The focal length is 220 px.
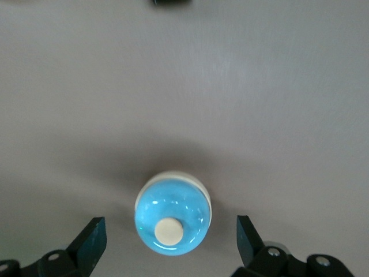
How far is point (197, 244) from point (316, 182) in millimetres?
108

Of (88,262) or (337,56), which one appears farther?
(337,56)

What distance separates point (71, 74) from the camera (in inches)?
7.25

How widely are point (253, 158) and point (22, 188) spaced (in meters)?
0.20

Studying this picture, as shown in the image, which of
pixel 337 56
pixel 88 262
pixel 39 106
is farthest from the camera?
pixel 39 106

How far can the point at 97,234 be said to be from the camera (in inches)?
5.33

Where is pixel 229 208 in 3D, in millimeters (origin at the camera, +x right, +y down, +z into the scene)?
(37, 58, 187)

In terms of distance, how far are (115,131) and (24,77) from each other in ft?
0.29

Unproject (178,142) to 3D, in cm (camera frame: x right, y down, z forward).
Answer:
(-0.6, 0.2, 18.4)

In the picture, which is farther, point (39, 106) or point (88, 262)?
point (39, 106)

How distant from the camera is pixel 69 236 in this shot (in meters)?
0.20

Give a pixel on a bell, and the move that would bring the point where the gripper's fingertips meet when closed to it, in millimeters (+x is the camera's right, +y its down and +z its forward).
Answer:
[171,213], offset (2, -10, -12)

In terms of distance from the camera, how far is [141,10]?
17.4cm

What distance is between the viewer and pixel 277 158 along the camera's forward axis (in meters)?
0.18

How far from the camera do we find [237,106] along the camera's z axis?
7.00 inches

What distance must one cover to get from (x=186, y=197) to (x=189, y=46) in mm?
115

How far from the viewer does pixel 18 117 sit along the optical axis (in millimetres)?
191

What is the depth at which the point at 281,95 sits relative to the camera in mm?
175
